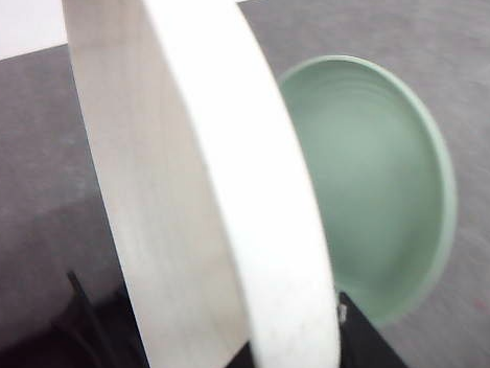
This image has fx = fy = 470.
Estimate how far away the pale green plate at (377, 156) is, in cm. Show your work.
True size ≈ 17.2 cm
Opposite edges: (346, 57), (416, 303)
Apparent size = √((416 - 346)² + (303 - 57)²) = 256 px
Distance = focal length · true size / apparent size = 470 · 17.2 / 256 = 31.6 cm
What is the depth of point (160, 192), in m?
0.21
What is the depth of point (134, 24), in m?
0.16
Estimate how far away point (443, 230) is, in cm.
30.0
